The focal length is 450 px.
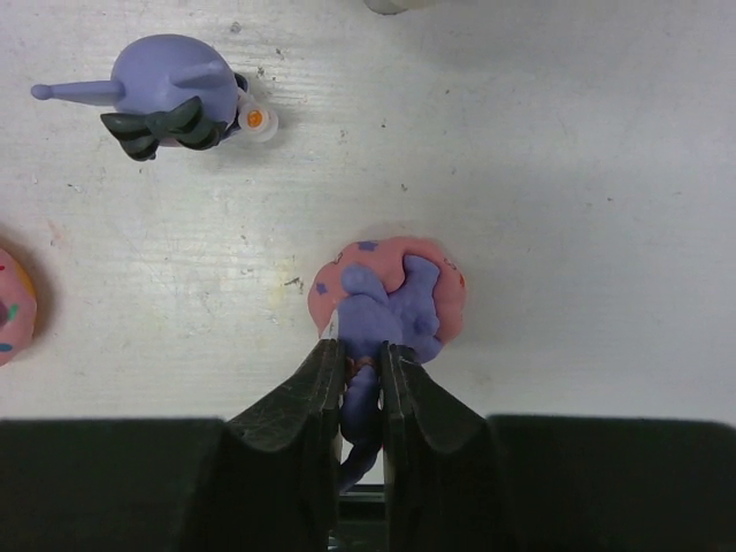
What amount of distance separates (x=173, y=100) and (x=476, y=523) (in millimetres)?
129

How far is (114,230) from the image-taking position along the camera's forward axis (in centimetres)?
18.8

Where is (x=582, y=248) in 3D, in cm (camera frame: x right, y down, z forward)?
(9.3, -1.1, 19.4)

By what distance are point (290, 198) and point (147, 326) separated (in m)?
0.086

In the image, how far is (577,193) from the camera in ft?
0.615

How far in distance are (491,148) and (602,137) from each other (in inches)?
1.78

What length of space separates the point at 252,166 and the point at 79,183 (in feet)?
0.234

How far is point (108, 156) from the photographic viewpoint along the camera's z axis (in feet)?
0.591

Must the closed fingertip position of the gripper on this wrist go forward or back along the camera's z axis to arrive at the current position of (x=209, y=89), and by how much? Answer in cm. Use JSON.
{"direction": "back", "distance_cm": 2.1}

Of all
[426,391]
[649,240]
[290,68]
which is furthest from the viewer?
[649,240]

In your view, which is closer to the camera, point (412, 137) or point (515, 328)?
point (412, 137)

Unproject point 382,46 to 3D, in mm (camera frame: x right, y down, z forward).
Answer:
(6, -87, 171)

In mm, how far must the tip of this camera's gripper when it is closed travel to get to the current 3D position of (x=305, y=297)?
54

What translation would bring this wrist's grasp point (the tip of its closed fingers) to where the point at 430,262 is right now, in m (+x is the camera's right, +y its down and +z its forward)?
(0.028, -0.023, 0.026)

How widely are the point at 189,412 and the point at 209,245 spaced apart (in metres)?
0.082

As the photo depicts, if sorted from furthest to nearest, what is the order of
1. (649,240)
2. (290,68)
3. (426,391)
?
1. (649,240)
2. (290,68)
3. (426,391)

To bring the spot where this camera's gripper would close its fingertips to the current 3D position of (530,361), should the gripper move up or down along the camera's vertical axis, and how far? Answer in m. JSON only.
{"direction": "down", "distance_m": 0.021}

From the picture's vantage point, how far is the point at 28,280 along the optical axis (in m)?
0.185

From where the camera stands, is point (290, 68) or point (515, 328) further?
point (515, 328)

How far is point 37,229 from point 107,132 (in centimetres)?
5.2

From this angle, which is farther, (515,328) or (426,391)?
(515,328)

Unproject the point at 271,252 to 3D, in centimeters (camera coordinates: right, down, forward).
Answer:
(-4.0, -0.9, 19.2)

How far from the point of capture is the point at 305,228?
0.189 m

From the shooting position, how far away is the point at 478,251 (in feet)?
0.634

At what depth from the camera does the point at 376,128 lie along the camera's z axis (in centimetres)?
17.9

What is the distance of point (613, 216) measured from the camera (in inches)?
7.49

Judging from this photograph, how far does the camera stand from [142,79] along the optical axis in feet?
0.413
